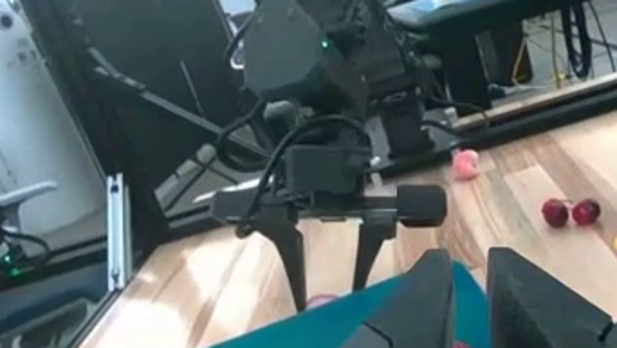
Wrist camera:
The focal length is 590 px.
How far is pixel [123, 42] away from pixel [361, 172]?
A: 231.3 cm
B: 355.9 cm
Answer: B
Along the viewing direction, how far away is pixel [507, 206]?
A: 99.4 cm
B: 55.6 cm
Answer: B
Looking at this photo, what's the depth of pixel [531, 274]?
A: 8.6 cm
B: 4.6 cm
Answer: A
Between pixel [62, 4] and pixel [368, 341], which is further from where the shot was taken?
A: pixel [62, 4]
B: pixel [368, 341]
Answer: A
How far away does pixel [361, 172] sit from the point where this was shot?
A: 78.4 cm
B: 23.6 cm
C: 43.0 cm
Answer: C
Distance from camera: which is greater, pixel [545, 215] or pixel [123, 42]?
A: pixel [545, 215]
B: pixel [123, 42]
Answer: B
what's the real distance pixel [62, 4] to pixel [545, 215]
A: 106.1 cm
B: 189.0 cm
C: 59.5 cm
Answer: C
